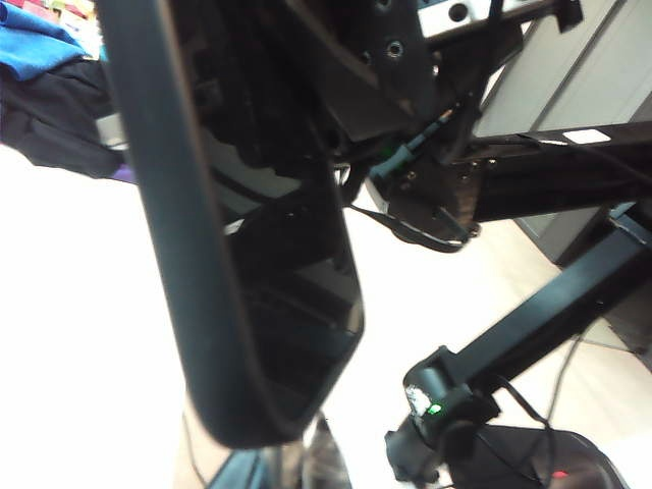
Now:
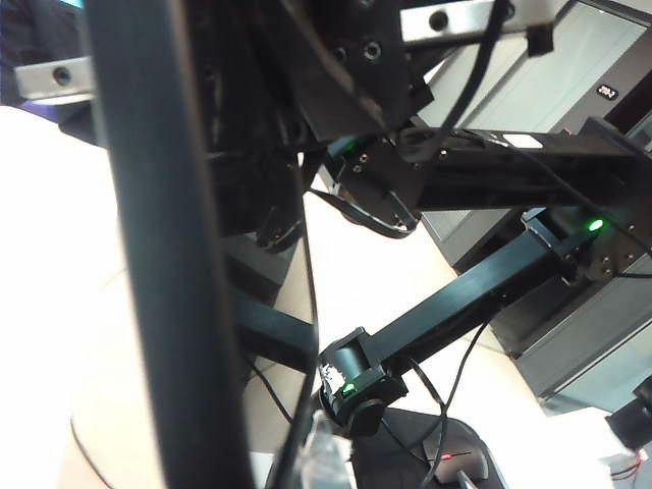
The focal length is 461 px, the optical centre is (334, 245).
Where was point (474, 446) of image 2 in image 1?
[592, 461]
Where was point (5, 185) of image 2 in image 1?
[109, 243]
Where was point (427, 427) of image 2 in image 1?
[533, 442]
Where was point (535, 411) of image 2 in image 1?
out of view
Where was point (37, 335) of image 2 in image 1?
[144, 377]
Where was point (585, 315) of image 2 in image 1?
out of view
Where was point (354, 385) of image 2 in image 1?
[440, 406]
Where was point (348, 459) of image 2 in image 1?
[450, 485]
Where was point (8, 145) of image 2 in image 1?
[109, 206]
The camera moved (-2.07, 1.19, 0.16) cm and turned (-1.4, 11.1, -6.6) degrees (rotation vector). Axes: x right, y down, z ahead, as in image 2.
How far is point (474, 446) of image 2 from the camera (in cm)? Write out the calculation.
Same point in image 1: (592, 461)
Lens distortion: small
With the camera's turn undone = (592, 461) rotated by (1.4, -11.1, 6.6) degrees = (460, 452)
Disparity in x = 460 - 474 = -14 px
Pixels from centre = 460 - 334 = 126 px
Depth = (focal length · move right - pixels from centre · move ahead) / disparity = (461 · (-2.07) - 126 · 0.16) / (-14) = (-954.27 - 20.16) / (-14) = -974.43 / (-14) = 69.6 cm
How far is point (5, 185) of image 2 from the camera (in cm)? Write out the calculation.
Same point in image 1: (109, 243)
Lens distortion: small
With the camera's turn undone = (109, 243) rotated by (1.4, -11.1, 6.6) degrees = (-12, 196)
Disparity in x = -12 - 5 = -17 px
Pixels from centre = -12 - 334 = -346 px
Depth = (focal length · move right - pixels from centre · move ahead) / disparity = (461 · (-2.07) - (-346) · 0.16) / (-17) = (-954.27 - (-55.36)) / (-17) = -898.91 / (-17) = 52.9 cm
